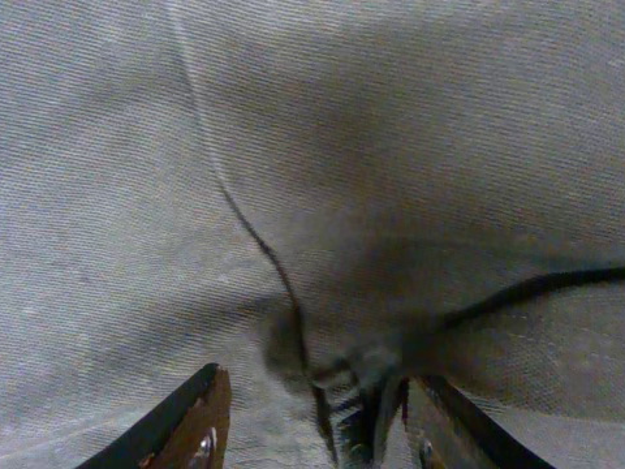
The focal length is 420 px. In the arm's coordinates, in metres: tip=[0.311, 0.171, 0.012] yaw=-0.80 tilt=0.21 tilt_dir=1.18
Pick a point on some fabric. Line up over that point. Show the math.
Fabric: at (456, 147)
Spot straight below the gripper: (319, 357)
Offset right in the image ≈ 0.031 m
Offset up in the image ≈ 0.052 m
Image right, in the arm's axes = (cos(yaw), sin(yaw)) = (cos(-0.80), sin(-0.80)) = (0.697, -0.717)
Image up, in the arm's axes = (-sin(yaw), cos(yaw)) = (0.717, 0.697)
Move = offset right × image right + offset up × image up = 0.031 × (0.697, -0.717) + 0.052 × (0.717, 0.697) = (0.059, 0.014) m
Goal = tip + move = (0.311, 0.171) + (0.059, 0.014) = (0.370, 0.185) m
Length of the move = √(0.059² + 0.014²) = 0.061 m
Lined up to begin with (within 0.02 m)? 0.061 ≥ 0.02, so no
